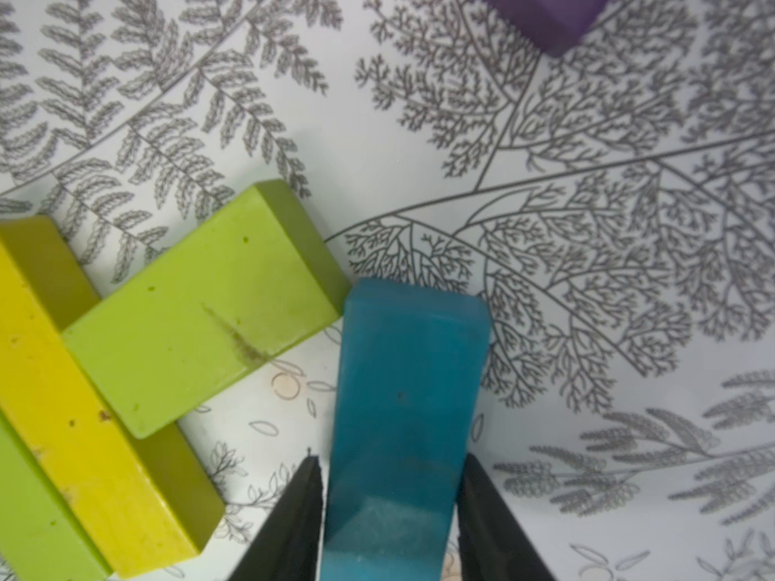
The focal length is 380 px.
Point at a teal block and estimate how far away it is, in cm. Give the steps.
Pixel: (406, 388)
Edge pixels: (332, 435), (465, 449)
Apparent size = sqrt((465 - 332)^2 + (449 - 435)^2) = 134 px
Real size: about 2.8 cm
Distance = focal length * real size / apparent size = 380 * 2.8 / 134 = 7.9 cm
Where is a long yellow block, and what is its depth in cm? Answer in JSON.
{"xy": [54, 388], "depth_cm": 9.2}
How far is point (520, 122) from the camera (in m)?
0.076
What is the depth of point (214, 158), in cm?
8.6
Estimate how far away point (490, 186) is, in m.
0.080
